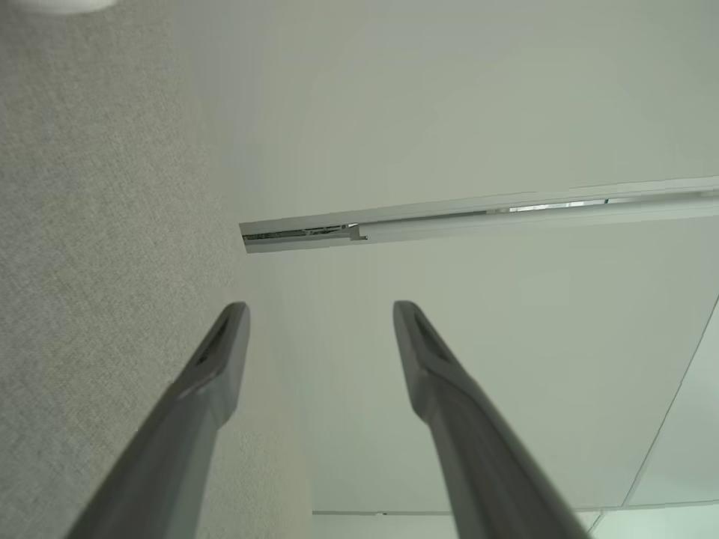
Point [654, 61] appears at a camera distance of 24.1 in.
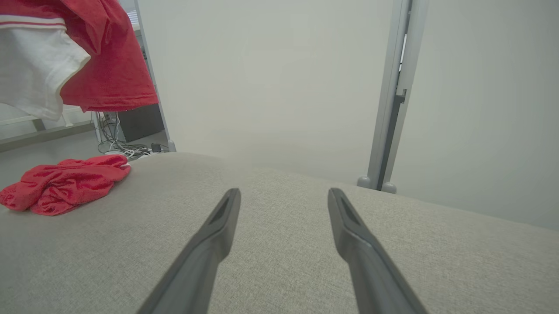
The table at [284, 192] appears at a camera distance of 13.9 in.
